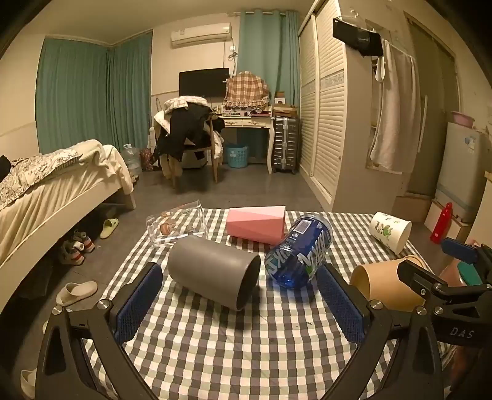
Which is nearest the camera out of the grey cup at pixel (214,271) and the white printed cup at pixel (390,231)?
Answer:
the grey cup
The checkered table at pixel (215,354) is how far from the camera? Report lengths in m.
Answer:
0.154 metres
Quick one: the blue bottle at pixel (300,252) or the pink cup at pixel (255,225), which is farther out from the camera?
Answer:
the pink cup
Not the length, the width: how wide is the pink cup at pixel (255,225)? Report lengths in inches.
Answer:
2.3 inches
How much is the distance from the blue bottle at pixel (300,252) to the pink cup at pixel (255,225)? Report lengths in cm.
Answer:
10.7 centimetres
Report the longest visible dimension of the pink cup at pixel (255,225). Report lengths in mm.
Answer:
100 millimetres
